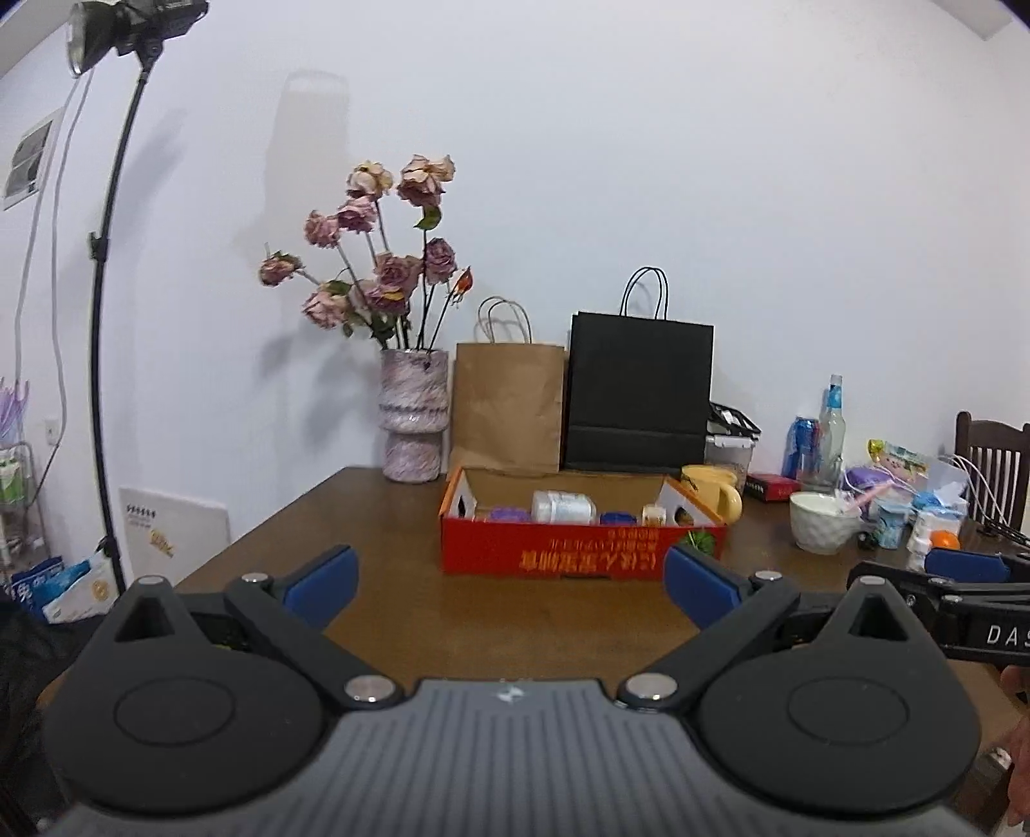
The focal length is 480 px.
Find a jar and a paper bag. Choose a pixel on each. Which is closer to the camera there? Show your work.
Jar: at (562, 507), depth ≈ 65.3 cm
Paper bag: at (508, 406), depth ≈ 87.8 cm
Depths: 65.3 < 87.8
Closer: jar
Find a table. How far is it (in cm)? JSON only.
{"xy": [386, 579], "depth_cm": 49.1}
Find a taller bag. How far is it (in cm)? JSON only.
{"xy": [639, 396], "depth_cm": 82.2}
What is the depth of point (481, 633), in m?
0.405
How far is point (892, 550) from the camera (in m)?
0.581
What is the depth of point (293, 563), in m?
0.494
